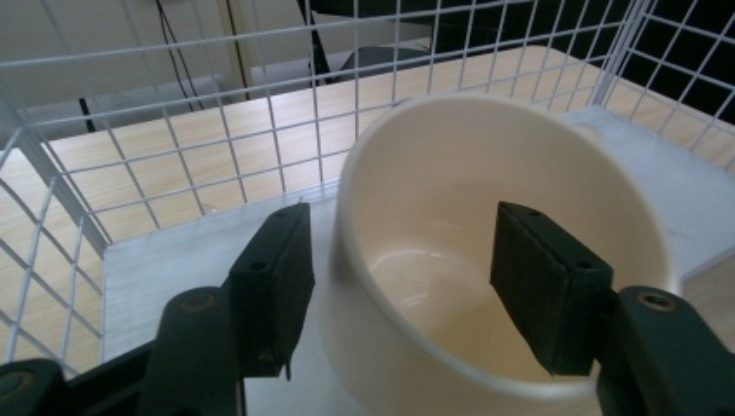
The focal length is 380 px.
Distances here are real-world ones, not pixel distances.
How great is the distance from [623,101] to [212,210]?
1.308 feet

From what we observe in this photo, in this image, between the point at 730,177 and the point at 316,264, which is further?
the point at 730,177

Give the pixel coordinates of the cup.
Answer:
(486,163)

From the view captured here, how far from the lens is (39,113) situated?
132.0cm

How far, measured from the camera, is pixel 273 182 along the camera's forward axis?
0.880 ft

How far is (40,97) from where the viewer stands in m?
1.272

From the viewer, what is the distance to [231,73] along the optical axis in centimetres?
154.5

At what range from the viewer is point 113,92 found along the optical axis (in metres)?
1.369

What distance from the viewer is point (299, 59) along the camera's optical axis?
179.5 centimetres

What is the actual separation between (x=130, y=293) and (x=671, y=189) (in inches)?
13.36

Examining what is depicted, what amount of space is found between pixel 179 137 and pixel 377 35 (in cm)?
153.4

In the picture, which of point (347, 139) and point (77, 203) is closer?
point (77, 203)

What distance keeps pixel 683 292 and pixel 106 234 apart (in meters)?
0.329

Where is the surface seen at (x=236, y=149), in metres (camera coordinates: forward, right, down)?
(0.302, -0.105, -0.047)

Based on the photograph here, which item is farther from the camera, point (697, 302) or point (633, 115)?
point (633, 115)

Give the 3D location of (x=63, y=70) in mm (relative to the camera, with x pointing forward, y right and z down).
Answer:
(1285, -1048, -476)

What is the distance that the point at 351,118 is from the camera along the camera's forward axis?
337 millimetres

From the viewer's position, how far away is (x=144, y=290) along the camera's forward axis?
0.617ft
